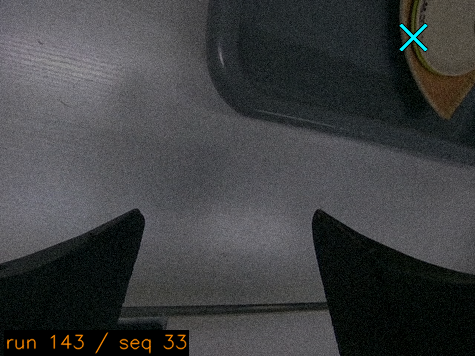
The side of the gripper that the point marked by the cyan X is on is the right.
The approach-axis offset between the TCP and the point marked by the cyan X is 11.5 inches.
